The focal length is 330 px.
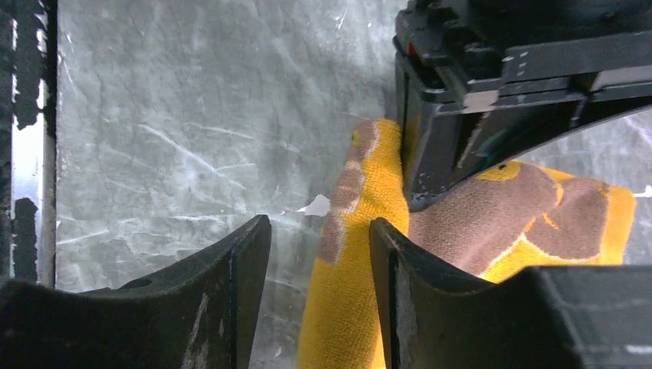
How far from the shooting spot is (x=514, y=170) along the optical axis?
0.191m

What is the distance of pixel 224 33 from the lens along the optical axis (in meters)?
0.160

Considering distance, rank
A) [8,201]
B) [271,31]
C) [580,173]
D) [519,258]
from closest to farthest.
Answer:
1. [8,201]
2. [271,31]
3. [519,258]
4. [580,173]

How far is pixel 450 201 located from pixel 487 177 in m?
0.025

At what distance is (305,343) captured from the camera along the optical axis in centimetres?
14.8

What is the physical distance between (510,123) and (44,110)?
0.619 feet

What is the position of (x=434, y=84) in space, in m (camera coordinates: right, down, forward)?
(0.035, -0.033, 0.113)

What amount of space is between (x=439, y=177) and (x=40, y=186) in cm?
16.9

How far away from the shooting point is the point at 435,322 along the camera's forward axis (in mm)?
51

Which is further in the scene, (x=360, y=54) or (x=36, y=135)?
(x=360, y=54)

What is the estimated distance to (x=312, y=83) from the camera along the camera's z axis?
6.91 inches

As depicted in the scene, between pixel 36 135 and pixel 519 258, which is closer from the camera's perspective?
pixel 36 135

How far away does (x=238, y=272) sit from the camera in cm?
9.7

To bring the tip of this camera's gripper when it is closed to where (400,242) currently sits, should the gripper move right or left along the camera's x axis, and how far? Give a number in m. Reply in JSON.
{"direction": "right", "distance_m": 0.028}

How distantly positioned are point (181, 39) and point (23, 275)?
11.6cm

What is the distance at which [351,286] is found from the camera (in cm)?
14.5

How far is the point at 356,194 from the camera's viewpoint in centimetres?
15.3

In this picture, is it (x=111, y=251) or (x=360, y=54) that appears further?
(x=360, y=54)

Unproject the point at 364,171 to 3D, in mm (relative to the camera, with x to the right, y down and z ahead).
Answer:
(15, -5, 154)

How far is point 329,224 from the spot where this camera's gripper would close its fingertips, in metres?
0.007

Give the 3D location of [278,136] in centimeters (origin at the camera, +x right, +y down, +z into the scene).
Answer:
(-2.7, -2.3, 16.8)

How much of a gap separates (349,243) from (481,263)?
0.305 feet

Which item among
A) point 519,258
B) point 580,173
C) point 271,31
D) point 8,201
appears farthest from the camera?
point 580,173

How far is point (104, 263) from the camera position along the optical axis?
13.8cm

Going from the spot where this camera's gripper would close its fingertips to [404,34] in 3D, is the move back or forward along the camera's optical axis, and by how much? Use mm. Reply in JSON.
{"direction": "back", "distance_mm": 21}

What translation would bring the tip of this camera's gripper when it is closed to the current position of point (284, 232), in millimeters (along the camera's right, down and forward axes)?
(-18, 6, 17)
